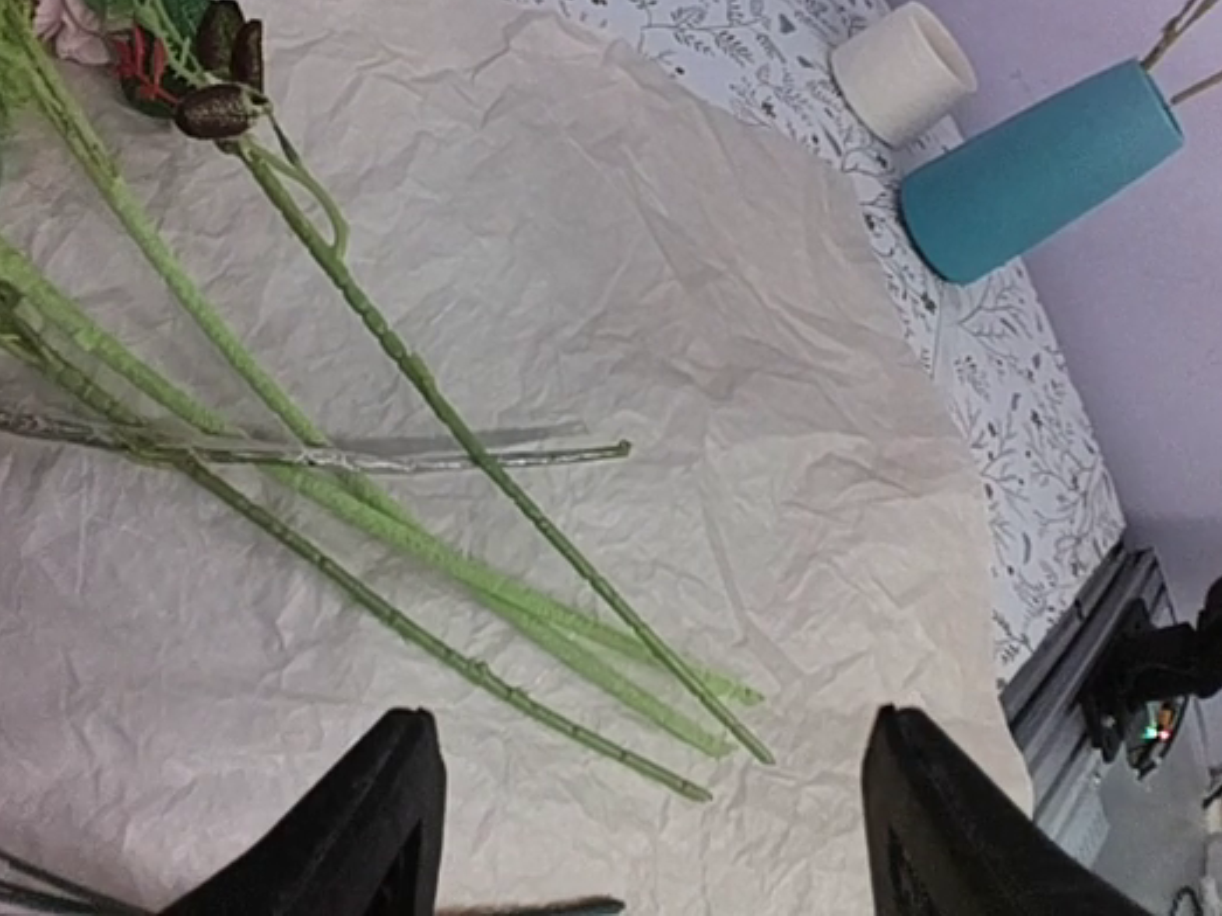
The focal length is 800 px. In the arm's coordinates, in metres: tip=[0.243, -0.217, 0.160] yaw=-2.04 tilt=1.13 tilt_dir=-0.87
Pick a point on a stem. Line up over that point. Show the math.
Stem: at (339, 274)
Going straight down, the gripper lands at: (316, 739)
Error right in the picture ≈ -0.024 m, after correcting for the viewing angle (in raw pixels, the point is right of the landing spot)
Error up in the picture ≈ 0.135 m
Picture right, in the arm's axes = (cos(yaw), sin(yaw)) = (cos(-2.04), sin(-2.04)) = (-0.452, -0.892)
Picture up, in the arm's axes = (-sin(yaw), cos(yaw)) = (0.892, -0.452)
Move = error right * picture right + error up * picture up = -0.024 * (-0.452, -0.892) + 0.135 * (0.892, -0.452) = (0.131, -0.040) m
New position = tip + move = (0.243, -0.217) + (0.131, -0.040) = (0.374, -0.257) m
Length of the move = sqrt(0.131^2 + (-0.040)^2) = 0.137 m
Lined up before the move (within 0.02 m)? 0.137 >= 0.02, so no
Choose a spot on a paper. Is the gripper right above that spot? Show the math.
Paper: at (615, 260)
Going straight down, the gripper lands at: (316, 739)
Error right in the picture ≈ 0.099 m
Error up in the picture ≈ 0.212 m
Picture right, in the arm's axes = (cos(yaw), sin(yaw)) = (cos(-2.04), sin(-2.04)) = (-0.452, -0.892)
Picture up, in the arm's axes = (-sin(yaw), cos(yaw)) = (0.892, -0.452)
Move = error right * picture right + error up * picture up = 0.099 * (-0.452, -0.892) + 0.212 * (0.892, -0.452) = (0.144, -0.184) m
New position = tip + move = (0.243, -0.217) + (0.144, -0.184) = (0.387, -0.401) m
Length of the move = sqrt(0.144^2 + (-0.184)^2) = 0.234 m
Lined up (within 0.02 m)? 0.234 >= 0.02, so no
